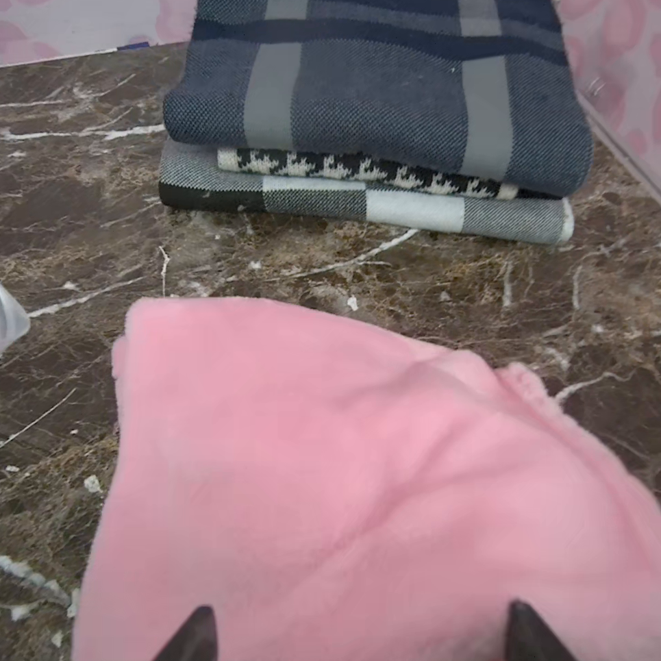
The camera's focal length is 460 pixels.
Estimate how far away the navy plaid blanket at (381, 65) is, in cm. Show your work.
Actual size ≈ 28.3 cm
Edge pixels: (193, 39), (574, 93)
Size in pixels = √((574 - 193)² + (93 - 39)²) = 385 px
Distance from the camera = focal length · actual size / size in pixels = 460 · 28.3 / 385 = 33.8 cm
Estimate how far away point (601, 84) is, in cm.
53.5
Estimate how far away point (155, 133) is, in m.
0.396
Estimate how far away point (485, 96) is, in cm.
32.9
